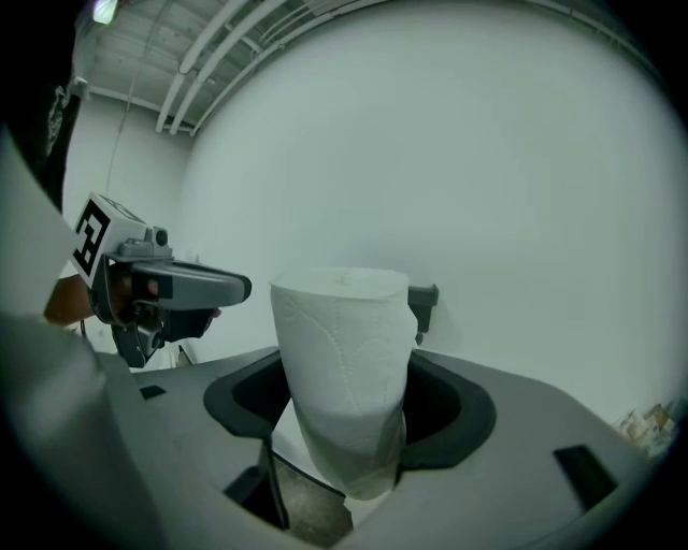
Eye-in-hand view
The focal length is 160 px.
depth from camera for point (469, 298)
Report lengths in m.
about 0.255 meters
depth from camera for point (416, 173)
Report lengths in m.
about 0.289 meters
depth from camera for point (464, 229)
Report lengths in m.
about 0.256 meters
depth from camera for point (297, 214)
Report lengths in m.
about 0.425 meters
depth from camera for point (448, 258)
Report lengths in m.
about 0.272 meters
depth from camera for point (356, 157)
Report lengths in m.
about 0.345 meters
